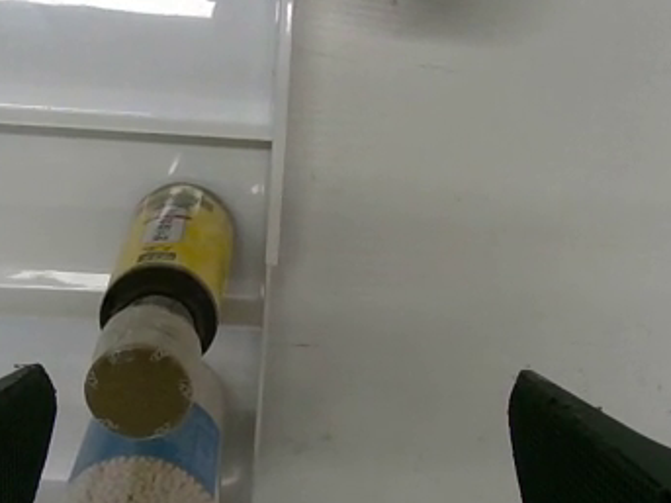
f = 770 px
Operator: If I'm looking through this camera, how far away is the surface at [652, 179]? Report lengths in cm. Say it as you would aloud.
Robot: thirty-six centimetres
Operator: At what distance from the camera does the surface at [87, 286] appear? Report lengths in cm. Say it as you would aloud.
Robot: thirty-four centimetres
Operator: What depth would a depth sensor at the camera report for the surface at [556, 306]? Report lengths in cm. Say it as you would aloud.
Robot: thirty-seven centimetres
Operator: Depth reading at the surface at [227, 316]? Report lengths in cm. Say it as you would aloud.
Robot: thirty-five centimetres
Operator: In this image, which is closer: the surface at [331, 464] or the surface at [167, 274]?
Robot: the surface at [167, 274]
Operator: Please compute the straight-line distance between the surface at [167, 274] and the surface at [556, 306]. Report lengths in cm. Say it as you would aloud.
Robot: twenty-one centimetres
